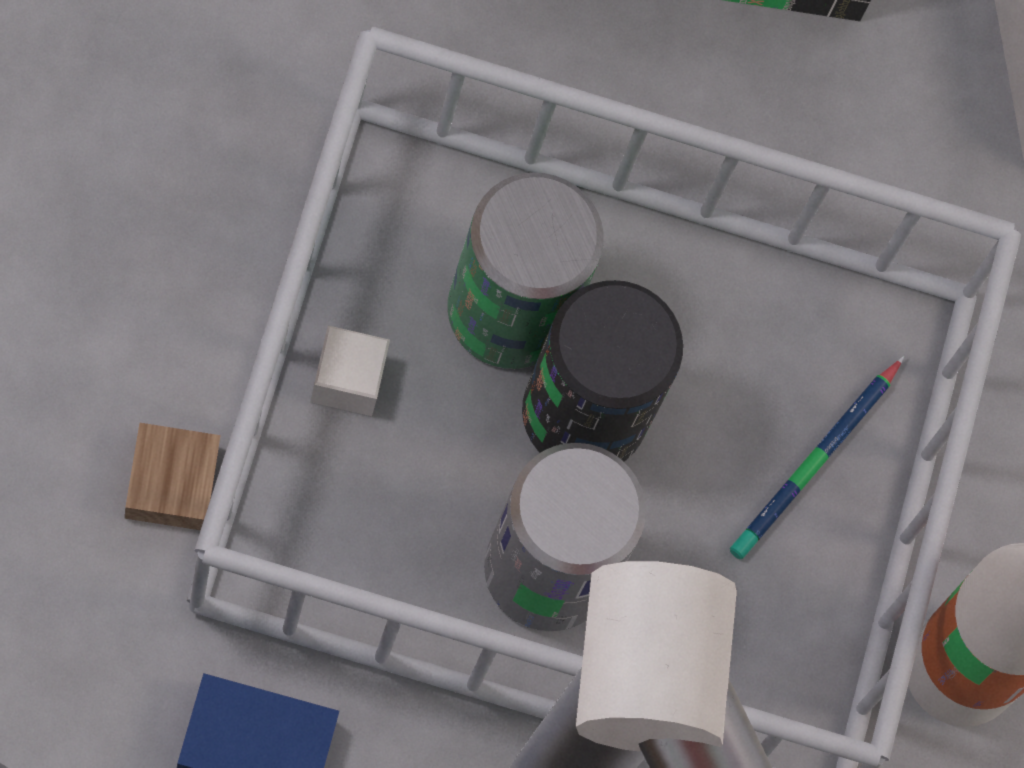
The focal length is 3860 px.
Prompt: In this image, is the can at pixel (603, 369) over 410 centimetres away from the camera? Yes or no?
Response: no

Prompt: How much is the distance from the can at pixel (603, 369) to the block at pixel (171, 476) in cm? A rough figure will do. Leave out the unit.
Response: 23

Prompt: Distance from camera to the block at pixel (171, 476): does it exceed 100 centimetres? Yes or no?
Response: yes

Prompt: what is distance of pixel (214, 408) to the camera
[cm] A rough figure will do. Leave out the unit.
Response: 198

